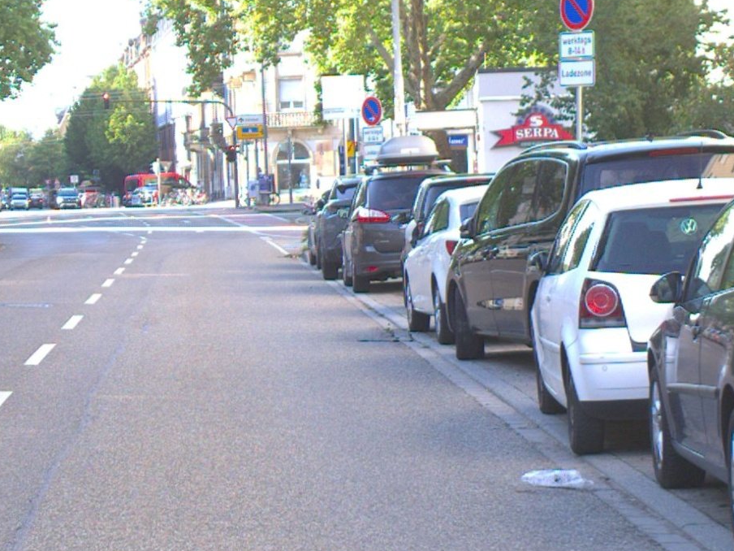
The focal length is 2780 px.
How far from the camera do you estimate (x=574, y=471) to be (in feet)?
45.9

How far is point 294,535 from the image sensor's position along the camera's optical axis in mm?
11752

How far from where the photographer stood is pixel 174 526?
12089 mm

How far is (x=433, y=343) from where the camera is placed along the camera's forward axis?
1009 inches

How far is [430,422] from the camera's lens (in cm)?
1727

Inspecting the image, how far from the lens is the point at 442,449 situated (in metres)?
15.5

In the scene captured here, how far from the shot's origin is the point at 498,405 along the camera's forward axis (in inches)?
726

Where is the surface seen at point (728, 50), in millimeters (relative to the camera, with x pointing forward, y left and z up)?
(57514, -7413, 4574)

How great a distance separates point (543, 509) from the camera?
12.7m

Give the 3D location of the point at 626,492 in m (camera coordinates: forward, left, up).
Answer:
(13.45, -1.24, -1.03)

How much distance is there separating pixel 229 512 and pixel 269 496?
0.60 m

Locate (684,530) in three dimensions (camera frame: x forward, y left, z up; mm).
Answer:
(11965, -1352, -1076)

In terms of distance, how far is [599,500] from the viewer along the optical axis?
13.1m
